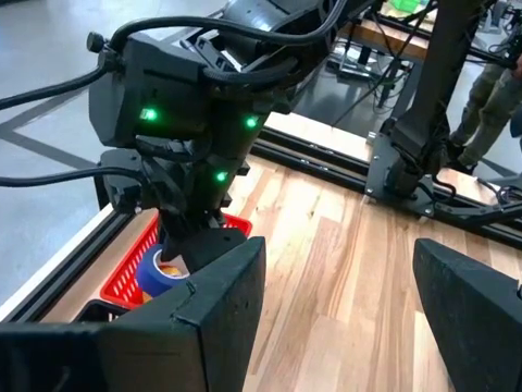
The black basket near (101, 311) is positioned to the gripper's left.
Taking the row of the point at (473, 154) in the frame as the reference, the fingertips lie below it.
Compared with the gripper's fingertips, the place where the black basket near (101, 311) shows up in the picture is lower.
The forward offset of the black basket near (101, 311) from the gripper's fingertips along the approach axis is 18.8 centimetres.
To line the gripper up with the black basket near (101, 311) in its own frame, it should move 21.6 centimetres left and 16.5 centimetres down.
